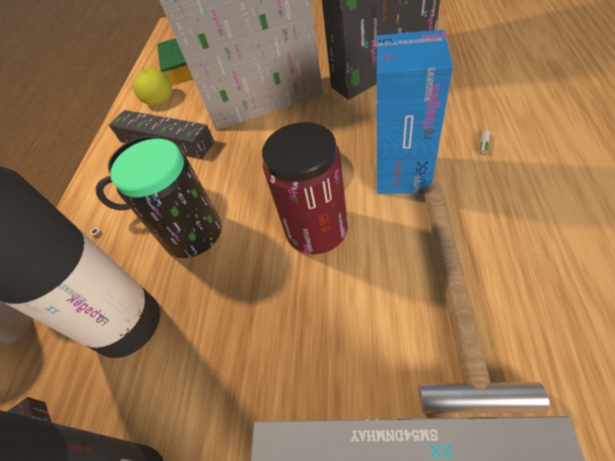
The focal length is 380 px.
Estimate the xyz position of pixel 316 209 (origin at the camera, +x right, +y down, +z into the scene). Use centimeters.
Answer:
(1.0, -2.3, 41.6)

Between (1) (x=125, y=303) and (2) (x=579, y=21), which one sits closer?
(1) (x=125, y=303)

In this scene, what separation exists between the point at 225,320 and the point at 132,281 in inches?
4.56

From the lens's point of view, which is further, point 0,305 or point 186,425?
point 0,305

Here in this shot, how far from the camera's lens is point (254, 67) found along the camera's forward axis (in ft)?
2.011

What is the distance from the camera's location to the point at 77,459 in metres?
0.263

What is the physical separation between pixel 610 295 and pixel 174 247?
0.512m

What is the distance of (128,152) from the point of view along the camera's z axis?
17.54 inches

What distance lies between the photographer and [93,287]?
36.5 cm

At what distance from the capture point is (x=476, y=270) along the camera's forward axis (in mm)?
451

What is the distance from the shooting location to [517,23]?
734 mm

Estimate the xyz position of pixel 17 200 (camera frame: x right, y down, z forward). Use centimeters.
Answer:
(-22.0, -2.3, 28.7)

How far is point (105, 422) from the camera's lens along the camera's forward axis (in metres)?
0.412

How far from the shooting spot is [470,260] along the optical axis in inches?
18.08

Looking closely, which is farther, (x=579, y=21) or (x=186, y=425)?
(x=579, y=21)

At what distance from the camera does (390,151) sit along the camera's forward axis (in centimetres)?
47.2

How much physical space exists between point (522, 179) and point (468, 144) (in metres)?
0.094

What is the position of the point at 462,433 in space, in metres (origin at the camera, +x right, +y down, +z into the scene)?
(0.077, 0.102, 0.190)

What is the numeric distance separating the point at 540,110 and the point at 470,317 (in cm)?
38.9

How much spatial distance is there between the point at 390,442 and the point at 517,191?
0.427 meters

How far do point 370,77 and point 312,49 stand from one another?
0.114m

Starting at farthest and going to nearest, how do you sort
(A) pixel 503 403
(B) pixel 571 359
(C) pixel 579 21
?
(C) pixel 579 21, (B) pixel 571 359, (A) pixel 503 403

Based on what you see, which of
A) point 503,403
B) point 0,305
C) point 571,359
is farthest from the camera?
point 0,305
